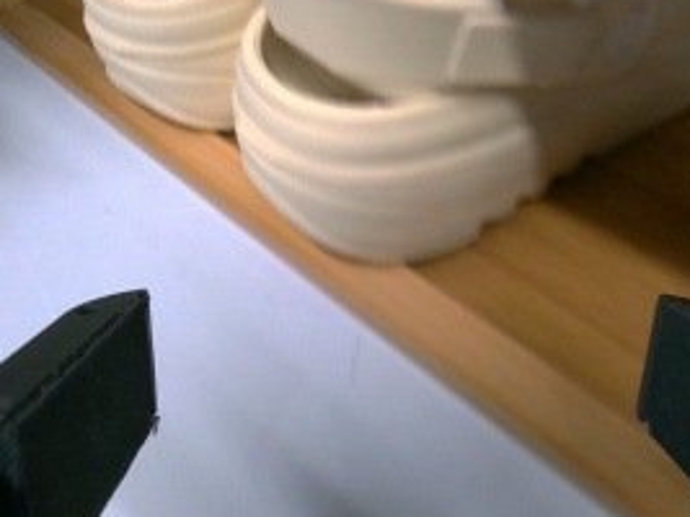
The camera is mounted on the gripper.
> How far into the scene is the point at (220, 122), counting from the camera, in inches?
About 8.2 in.
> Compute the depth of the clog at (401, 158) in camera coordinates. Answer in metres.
Close to 0.150 m.
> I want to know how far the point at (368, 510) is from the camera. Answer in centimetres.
I'd say 13.9 cm.
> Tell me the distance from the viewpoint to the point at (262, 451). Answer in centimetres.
Maybe 14.9 cm.
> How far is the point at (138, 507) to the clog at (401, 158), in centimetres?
roughly 11.4 cm
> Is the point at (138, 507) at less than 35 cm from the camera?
yes
